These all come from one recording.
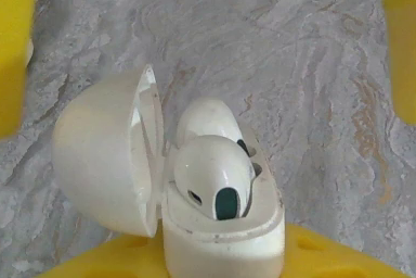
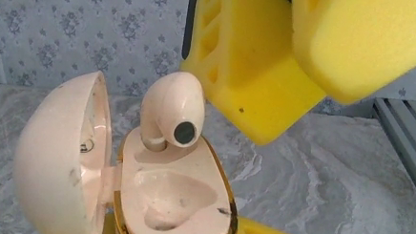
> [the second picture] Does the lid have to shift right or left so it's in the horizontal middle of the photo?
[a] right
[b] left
a
